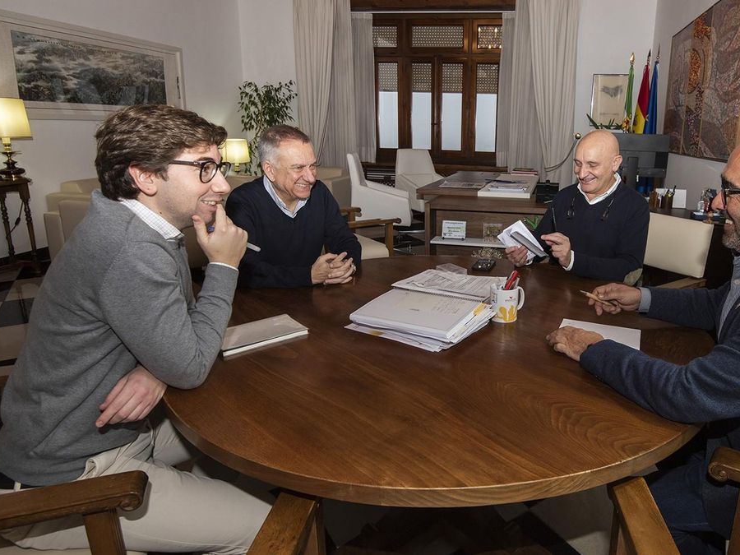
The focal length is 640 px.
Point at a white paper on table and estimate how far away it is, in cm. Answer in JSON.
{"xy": [608, 332], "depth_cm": 139.6}
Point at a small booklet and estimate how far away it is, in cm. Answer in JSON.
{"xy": [260, 334], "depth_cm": 134.9}
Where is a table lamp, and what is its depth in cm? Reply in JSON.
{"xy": [2, 127], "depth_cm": 375.3}
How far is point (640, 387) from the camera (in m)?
1.093
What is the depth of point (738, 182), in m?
1.166
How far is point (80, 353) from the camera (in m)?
1.085
